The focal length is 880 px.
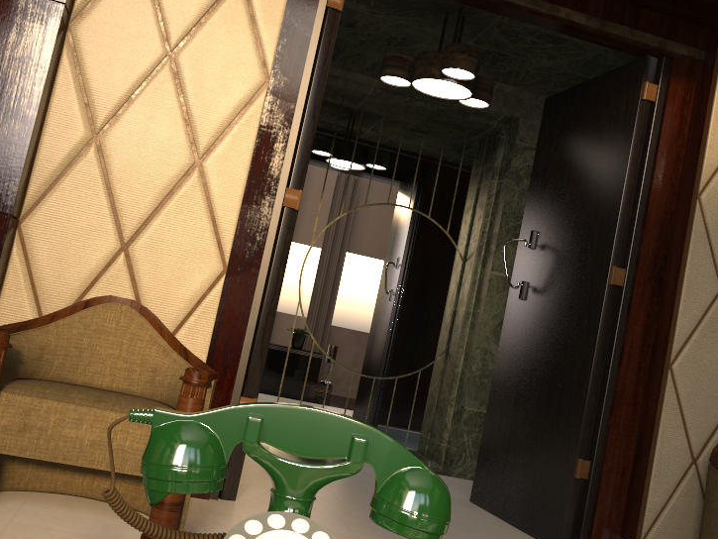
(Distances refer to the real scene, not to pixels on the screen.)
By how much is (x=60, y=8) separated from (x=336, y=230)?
2364 mm

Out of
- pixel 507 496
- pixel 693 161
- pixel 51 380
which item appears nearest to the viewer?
pixel 51 380

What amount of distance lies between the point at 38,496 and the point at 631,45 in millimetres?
2400

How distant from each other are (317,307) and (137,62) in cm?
223

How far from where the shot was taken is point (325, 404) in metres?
4.60

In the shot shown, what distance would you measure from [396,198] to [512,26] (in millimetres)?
1264

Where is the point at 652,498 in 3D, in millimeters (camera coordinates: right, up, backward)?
(965, -754, -2882)

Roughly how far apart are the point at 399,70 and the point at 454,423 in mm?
1839

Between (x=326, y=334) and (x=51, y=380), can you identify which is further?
(x=326, y=334)

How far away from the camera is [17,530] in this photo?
199 cm

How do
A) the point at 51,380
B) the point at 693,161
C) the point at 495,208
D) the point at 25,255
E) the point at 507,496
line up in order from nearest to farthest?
1. the point at 51,380
2. the point at 25,255
3. the point at 693,161
4. the point at 507,496
5. the point at 495,208

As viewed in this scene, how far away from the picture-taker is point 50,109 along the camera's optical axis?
8.28ft

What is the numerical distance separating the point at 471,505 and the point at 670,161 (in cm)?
159

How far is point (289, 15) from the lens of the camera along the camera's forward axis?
2.82m

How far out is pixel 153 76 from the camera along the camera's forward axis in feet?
8.51

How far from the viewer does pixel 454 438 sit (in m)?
4.46

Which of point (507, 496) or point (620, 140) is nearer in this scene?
point (620, 140)

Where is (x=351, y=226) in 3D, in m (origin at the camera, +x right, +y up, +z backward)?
(-0.04, 0.23, -4.67)

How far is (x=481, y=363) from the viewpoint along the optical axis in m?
4.45

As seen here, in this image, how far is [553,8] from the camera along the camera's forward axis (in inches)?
118

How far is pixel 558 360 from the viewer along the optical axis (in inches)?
129

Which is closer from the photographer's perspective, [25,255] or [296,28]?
[25,255]

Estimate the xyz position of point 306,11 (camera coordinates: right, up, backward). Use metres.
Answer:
(-0.17, 0.84, -2.83)
